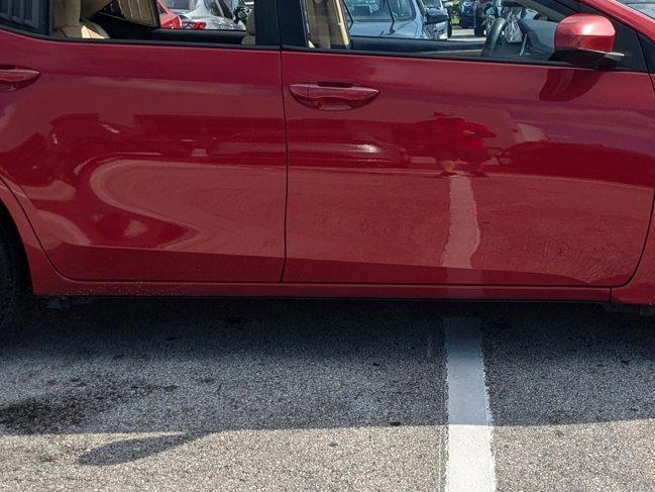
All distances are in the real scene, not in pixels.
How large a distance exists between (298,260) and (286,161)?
1.15 ft

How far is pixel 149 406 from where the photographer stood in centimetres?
432

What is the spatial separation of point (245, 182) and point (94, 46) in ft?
2.38

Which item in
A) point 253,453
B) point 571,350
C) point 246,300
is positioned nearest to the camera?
point 253,453

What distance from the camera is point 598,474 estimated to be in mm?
3671

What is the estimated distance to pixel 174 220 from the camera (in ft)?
14.7

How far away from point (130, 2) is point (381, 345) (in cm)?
164

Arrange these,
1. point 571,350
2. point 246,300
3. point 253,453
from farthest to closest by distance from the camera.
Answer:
point 246,300 > point 571,350 > point 253,453

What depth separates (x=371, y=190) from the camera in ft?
14.3

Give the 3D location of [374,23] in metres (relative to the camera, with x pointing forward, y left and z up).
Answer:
(4.57, -0.17, 0.79)

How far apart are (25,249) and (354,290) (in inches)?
45.4

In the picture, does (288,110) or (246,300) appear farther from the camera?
(246,300)

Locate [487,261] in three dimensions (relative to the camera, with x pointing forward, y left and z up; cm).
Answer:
(442, -54, -5)

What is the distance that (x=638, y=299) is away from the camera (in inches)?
175

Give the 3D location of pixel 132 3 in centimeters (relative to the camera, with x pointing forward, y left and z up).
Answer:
(505, 76, 95)

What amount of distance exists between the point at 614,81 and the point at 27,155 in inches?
78.9

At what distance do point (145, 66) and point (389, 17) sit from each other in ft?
2.90

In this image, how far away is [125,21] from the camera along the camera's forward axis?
4868mm

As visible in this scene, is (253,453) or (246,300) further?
(246,300)

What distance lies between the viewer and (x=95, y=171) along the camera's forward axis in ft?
14.6

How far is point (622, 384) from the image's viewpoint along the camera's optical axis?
4.41m

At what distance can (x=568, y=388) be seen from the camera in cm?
439

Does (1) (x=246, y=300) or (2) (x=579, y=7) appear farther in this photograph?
(1) (x=246, y=300)
